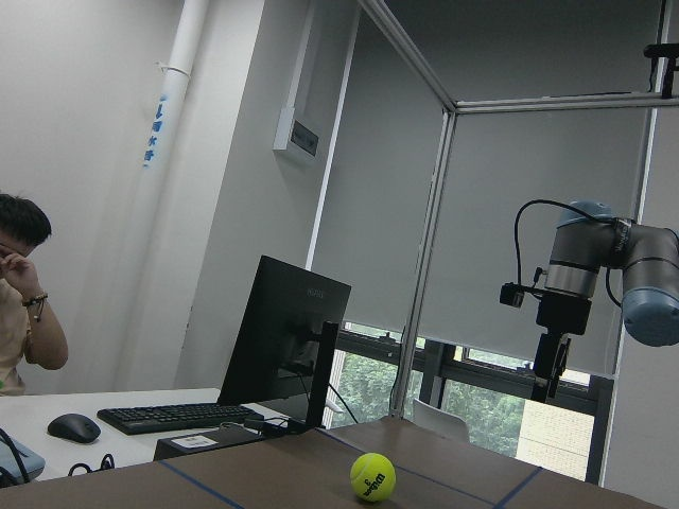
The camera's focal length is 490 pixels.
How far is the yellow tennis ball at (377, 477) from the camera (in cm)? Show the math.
True span ≈ 6.6 cm
Endpoints: (350, 477), (395, 477)
Span in the image = 395 - 350 = 45 px
Depth = focal length * true span / span in the image = 490 * 6.6 / 45 = 71.9 cm
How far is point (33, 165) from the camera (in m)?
2.15
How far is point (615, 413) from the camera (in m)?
2.09
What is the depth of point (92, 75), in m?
2.33
